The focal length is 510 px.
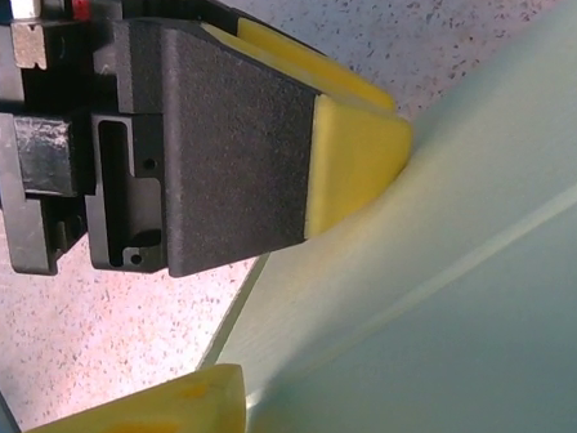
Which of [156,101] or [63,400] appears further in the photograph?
[63,400]

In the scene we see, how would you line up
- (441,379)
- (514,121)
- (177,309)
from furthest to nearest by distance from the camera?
1. (177,309)
2. (514,121)
3. (441,379)

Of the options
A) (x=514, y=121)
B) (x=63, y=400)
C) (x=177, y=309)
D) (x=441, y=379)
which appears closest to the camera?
(x=441, y=379)

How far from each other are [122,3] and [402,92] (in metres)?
0.118

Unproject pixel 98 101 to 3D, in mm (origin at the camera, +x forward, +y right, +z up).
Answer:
(130, -48, 29)

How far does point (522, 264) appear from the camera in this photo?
0.073m

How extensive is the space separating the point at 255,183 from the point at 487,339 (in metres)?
0.065

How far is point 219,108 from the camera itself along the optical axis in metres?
0.110

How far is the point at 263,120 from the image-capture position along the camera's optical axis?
0.111 metres

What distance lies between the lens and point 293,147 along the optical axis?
113 millimetres

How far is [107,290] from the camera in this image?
0.344 meters

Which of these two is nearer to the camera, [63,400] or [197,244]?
[197,244]

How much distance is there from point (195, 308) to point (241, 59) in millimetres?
193

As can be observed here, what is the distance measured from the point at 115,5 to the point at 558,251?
0.367 feet

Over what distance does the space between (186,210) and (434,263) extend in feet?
0.192

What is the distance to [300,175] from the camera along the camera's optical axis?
11.5 centimetres

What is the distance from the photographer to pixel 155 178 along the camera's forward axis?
12.1cm

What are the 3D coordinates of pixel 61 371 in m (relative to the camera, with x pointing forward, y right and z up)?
(0.374, -0.163, -0.111)

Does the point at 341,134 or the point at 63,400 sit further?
the point at 63,400

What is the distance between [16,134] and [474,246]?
9.8 cm

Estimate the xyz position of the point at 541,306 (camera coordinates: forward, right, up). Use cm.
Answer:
(6.5, 3.3, -1.2)

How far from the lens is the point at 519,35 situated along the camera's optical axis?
0.167 metres

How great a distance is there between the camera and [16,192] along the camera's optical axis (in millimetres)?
118
